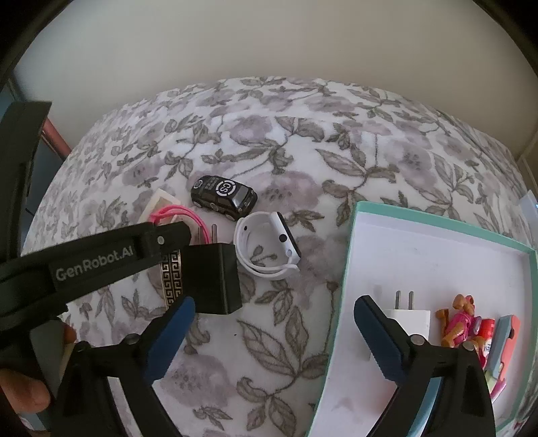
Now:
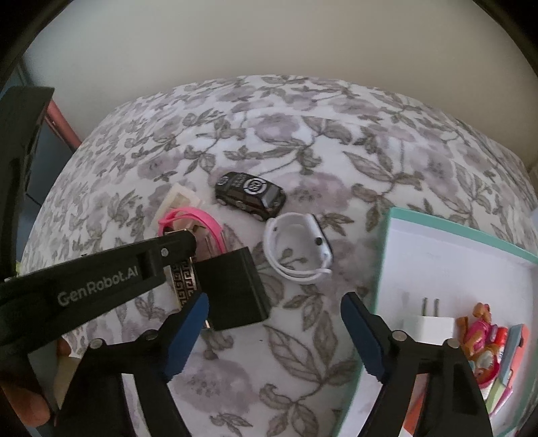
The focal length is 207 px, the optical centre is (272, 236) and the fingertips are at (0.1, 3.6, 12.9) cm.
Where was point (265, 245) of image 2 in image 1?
[236, 244]
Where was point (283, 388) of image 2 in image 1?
[259, 381]
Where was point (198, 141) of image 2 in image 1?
[178, 147]
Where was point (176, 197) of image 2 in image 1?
[159, 201]
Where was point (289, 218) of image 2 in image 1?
[256, 217]
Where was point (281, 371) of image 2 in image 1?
[255, 364]
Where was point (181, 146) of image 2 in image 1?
[162, 152]
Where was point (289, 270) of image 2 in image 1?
[258, 267]
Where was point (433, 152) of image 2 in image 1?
[410, 144]
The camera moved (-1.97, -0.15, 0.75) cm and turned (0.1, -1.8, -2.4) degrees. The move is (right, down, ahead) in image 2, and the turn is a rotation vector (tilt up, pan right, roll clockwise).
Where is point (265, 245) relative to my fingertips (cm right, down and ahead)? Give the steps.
Same point in image 1: (236, 244)
Lens distortion: small
Corrected for the turn = (236, 244) rotated by (-0.1, 1.8, 2.4) degrees = (242, 243)
Parallax in x = 242 - 265 = -23 px
Pixels from centre = 242 - 272 = -30 px
Depth = (focal length * move right - pixels from centre * move ahead) / parallax = (207 * (-1.97) - (-30) * 0.75) / (-23) = (-407.79 - (-22.5)) / (-23) = -385.29 / (-23) = 16.8 cm
Right of the camera = (x - centre x) * depth / focal length = (265 - 272) * 16.8 / 207 = -0.6 cm
Down from the camera = (y - centre y) * depth / focal length = (245 - 236) * 16.8 / 207 = 0.7 cm
Offset = (right, down, depth) - fingertips = (-0.6, 0.7, 16.8) - (0.1, 3.6, 12.9) = (-0.7, -2.9, 3.9) cm
Between the fingers? no
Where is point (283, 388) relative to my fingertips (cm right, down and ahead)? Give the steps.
Same point in image 1: (259, 381)
Lens distortion: too large to triangulate
Depth by eye ~ 12.7 cm
Right of the camera ~ 0.9 cm
Down from the camera ~ 11.6 cm
Offset = (right, down, depth) - fingertips = (0.9, 11.6, 12.7) - (0.1, 3.6, 12.9) = (0.8, 8.0, -0.2) cm
Between the fingers? no
